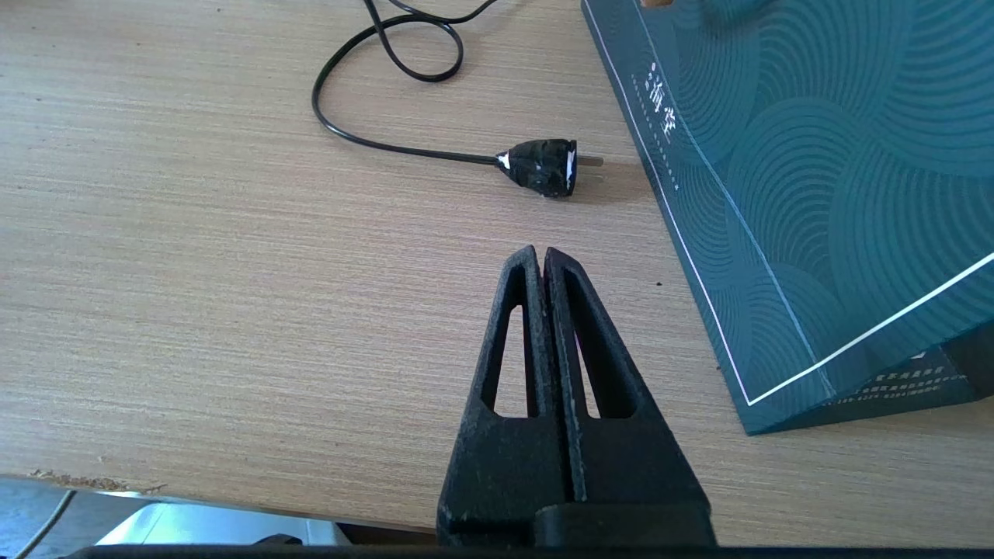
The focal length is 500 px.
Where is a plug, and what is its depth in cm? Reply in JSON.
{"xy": [540, 161], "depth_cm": 25.8}
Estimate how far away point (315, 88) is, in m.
0.308
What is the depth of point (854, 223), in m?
0.146
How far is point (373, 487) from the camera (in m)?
0.206
